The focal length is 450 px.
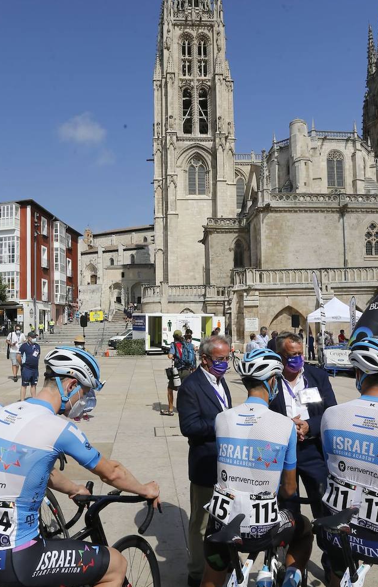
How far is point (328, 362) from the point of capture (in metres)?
17.1

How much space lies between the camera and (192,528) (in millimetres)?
3439

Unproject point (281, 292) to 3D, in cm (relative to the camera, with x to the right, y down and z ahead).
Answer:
(562, -2, 2737)

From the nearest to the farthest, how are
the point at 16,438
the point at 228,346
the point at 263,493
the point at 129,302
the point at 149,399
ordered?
the point at 16,438 → the point at 263,493 → the point at 228,346 → the point at 149,399 → the point at 129,302

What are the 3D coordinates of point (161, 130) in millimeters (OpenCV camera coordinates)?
(-2899, -17272, 49203)

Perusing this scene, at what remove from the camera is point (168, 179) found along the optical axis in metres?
46.4

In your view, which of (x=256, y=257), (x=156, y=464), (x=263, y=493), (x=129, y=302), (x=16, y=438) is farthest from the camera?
(x=129, y=302)

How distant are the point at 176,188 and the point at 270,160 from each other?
31.8 feet

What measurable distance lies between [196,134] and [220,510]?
161 ft

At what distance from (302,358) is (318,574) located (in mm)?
1789

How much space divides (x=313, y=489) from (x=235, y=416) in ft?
4.23

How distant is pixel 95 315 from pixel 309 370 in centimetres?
5183

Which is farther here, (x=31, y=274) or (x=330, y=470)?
(x=31, y=274)

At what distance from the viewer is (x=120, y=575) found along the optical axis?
85.3 inches

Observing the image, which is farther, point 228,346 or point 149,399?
point 149,399

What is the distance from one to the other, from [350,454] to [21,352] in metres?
10.4

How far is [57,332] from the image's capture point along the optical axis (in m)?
41.1

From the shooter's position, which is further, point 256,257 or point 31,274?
point 31,274

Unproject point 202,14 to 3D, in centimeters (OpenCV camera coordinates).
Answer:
(156, -3052, 5145)

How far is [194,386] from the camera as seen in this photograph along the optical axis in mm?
3455

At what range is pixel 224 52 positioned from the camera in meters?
50.2

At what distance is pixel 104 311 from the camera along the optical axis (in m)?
75.1

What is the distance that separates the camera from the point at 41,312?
5188cm
